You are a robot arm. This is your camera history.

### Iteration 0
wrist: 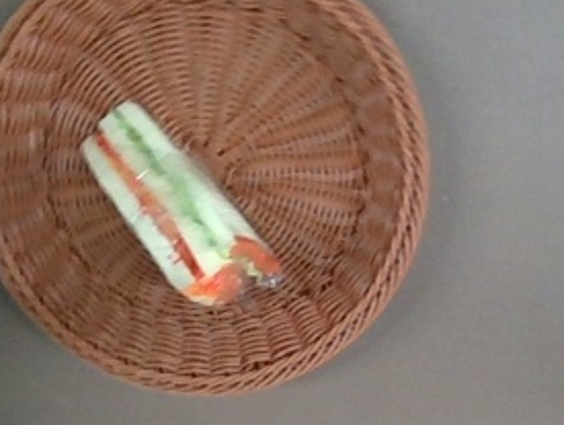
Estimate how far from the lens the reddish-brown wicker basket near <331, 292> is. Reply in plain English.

Its depth is about 0.546m.

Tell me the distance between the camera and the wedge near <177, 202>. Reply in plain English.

Close to 0.471m.


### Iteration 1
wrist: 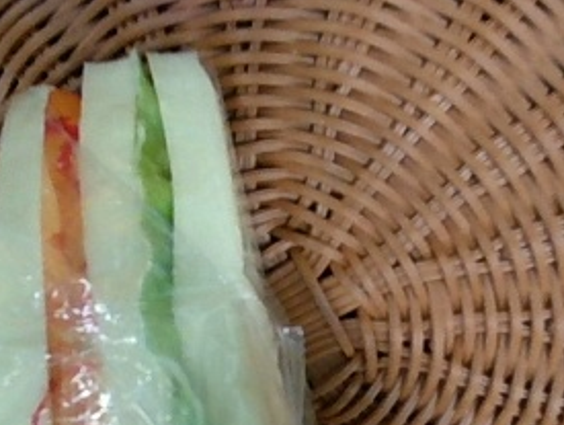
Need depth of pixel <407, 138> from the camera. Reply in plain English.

I'd estimate 0.186m.

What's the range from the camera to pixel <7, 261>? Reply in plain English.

About 0.152m.

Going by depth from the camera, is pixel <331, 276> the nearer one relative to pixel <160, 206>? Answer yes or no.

No


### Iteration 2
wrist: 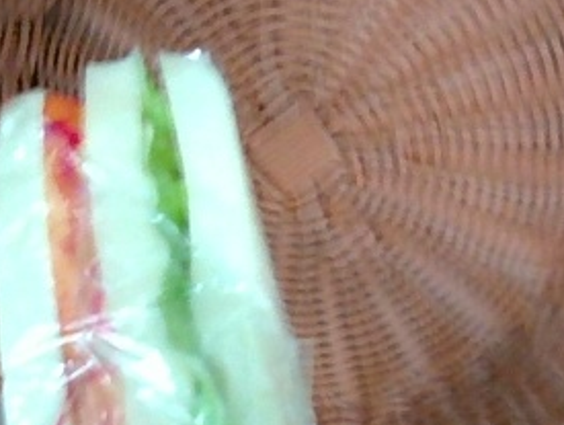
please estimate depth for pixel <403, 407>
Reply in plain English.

The depth is 0.315m.

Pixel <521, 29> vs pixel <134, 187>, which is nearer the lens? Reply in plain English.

Pixel <134, 187> is nearer.

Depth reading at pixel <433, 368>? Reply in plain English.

It's 0.312m away.


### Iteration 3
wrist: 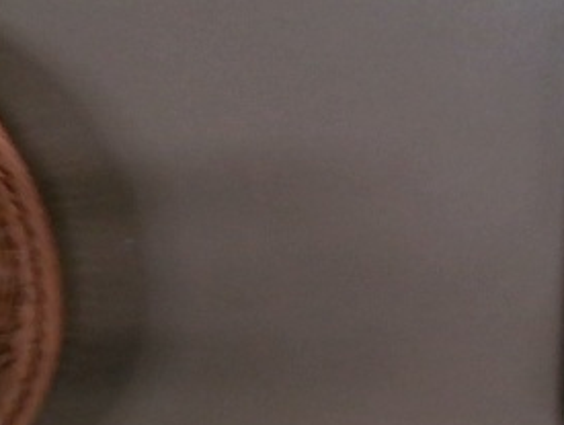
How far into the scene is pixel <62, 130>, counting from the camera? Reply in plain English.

0.452m, roughly.

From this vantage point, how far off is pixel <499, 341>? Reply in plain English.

The camera is 0.449m from pixel <499, 341>.

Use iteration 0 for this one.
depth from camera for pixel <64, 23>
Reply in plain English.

The depth is 0.515m.

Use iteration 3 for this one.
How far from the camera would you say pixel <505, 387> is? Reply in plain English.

Roughly 0.454m.

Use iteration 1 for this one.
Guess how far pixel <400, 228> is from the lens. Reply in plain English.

Maybe 0.189m.

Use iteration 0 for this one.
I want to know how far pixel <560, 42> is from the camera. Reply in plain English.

Somewhere near 0.539m.

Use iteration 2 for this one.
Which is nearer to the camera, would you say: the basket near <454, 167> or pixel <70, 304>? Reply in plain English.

pixel <70, 304>

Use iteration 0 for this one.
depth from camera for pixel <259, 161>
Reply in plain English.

Somewhere near 0.544m.

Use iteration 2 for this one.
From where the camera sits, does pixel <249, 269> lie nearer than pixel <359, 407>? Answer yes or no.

Yes

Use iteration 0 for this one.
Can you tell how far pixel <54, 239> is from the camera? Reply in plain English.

Roughly 0.558m.

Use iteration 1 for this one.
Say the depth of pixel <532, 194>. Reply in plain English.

Approximately 0.184m.

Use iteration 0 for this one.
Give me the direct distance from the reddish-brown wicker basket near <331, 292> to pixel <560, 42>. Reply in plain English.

Roughly 0.226m in a straight line.

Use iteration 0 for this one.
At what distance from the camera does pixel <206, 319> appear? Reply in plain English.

Maybe 0.565m.

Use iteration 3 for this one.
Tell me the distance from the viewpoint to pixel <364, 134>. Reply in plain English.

I'd estimate 0.435m.

